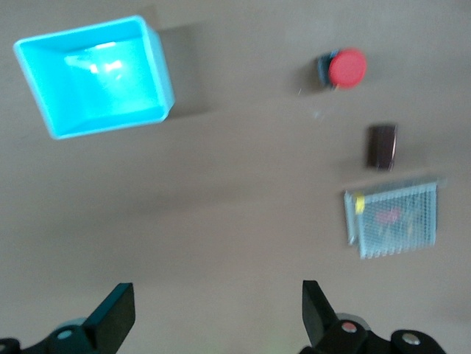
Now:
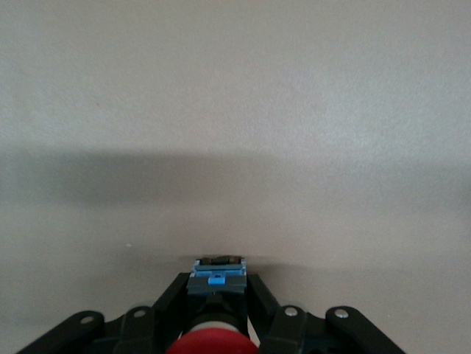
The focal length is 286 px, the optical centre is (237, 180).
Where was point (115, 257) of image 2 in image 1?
[276, 62]
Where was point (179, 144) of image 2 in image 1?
out of view
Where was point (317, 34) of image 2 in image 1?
out of view
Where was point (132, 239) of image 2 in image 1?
[283, 51]
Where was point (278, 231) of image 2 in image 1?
[353, 30]
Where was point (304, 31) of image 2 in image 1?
out of view
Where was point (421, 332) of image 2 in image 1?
[431, 69]
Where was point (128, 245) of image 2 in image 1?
[281, 54]
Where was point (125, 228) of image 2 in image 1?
[279, 46]
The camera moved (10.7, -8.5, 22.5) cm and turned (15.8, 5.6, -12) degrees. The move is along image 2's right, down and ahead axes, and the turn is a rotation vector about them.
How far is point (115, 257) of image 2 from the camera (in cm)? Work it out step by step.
Match in image 1: (276, 62)
Lens distortion: small
Without the rotation = (276, 62) rotated by (-15.8, -5.6, 12) degrees = (260, 154)
Shift in x = 260 − 115 = 145 px
Pixels from centre = 260 − 237 = 23 px
Depth = (focal length × move right − pixels from centre × move ahead) / shift = (286 × 10.7 − 23 × 22.5) / 145 = (3060.2 − 517.5) / 145 = 2542.7 / 145 = 17.5 cm
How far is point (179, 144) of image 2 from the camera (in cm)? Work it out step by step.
Match in image 1: out of view, so can't triangulate
Estimated depth ≈ 16.8 cm
